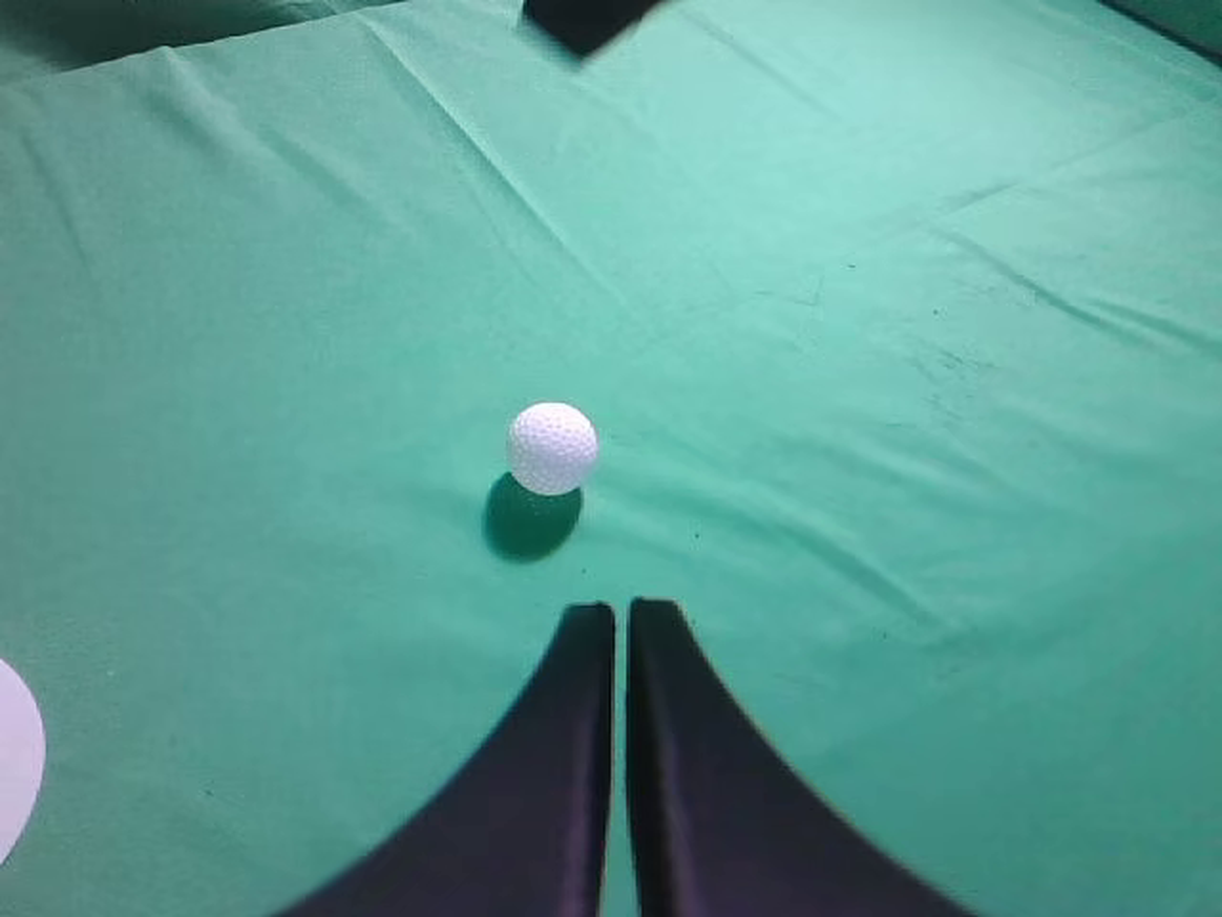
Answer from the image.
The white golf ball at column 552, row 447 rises 39 mm from the table.
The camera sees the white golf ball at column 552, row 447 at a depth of 383 mm.
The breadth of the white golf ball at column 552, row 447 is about 38 mm.
